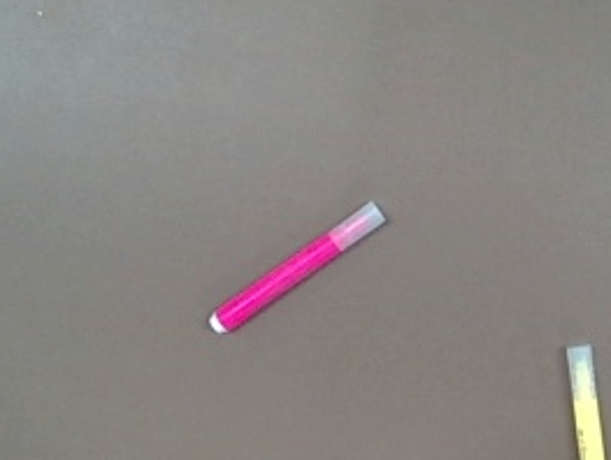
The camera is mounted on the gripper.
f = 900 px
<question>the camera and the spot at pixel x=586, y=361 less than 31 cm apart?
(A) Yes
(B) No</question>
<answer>B</answer>
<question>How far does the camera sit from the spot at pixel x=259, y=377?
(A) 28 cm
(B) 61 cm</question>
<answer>B</answer>
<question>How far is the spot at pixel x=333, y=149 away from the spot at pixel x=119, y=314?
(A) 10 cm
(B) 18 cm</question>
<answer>B</answer>
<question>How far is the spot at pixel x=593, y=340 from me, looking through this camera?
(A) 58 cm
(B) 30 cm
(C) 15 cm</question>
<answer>A</answer>
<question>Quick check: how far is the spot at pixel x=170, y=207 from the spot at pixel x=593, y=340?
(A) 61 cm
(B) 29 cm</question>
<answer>B</answer>
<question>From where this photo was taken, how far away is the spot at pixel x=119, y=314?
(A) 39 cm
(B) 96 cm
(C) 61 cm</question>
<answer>C</answer>
